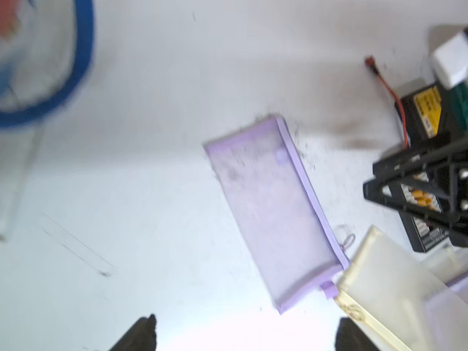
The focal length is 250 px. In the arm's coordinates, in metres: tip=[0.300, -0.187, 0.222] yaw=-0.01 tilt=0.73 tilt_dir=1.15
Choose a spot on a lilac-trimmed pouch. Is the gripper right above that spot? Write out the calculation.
Lilac-trimmed pouch: pixel (295, 250)
Going straight down, the gripper lands at: (184, 271)
Offset right in the picture: about 0.141 m
Offset up in the picture: about 0.020 m
Picture right, in the arm's axes = (cos(yaw), sin(yaw)) = (cos(-0.01), sin(-0.01)) = (1.000, -0.010)
Picture up, in the arm's axes = (-sin(yaw), cos(yaw)) = (0.010, 1.000)
Move = offset right * picture right + offset up * picture up = 0.141 * (1.000, -0.010) + 0.020 * (0.010, 1.000) = (0.141, 0.019) m
New position = tip + move = (0.300, -0.187) + (0.141, 0.019) = (0.441, -0.168) m
Distance to move = sqrt(0.141^2 + 0.019^2) = 0.142 m
Lined up (within 0.02 m)? 0.142 >= 0.02, so no
